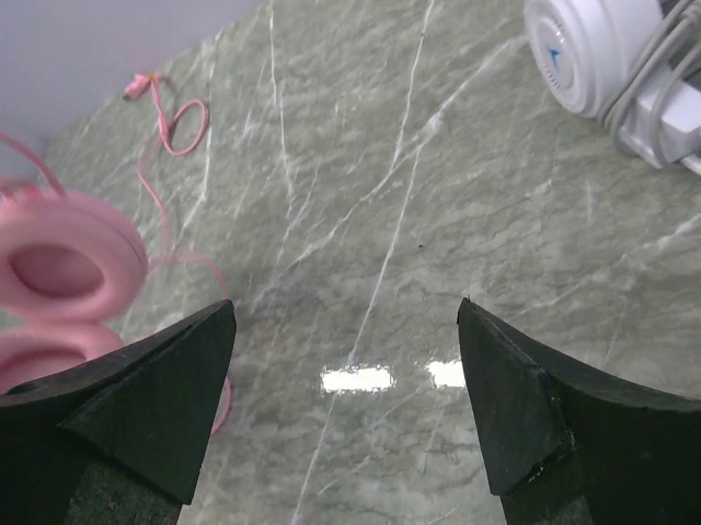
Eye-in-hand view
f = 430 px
Please identify which of the surface at column 562, row 136 and the surface at column 39, row 434 is nearest the camera. surface at column 39, row 434
How far off is the surface at column 648, row 210 from whoever took this picture? Give it in mm. Number only. 235
Report the depth value at the surface at column 602, row 118. Give it in mm. Number only. 225
Please tell me the depth of the surface at column 209, row 141 as seen from the camera. Give it in mm. Number only. 492
The surface at column 340, row 121 closer than 700 millimetres to the lens? Return a boolean. True
distance camera the surface at column 57, row 57
Give it in mm. Number only. 627
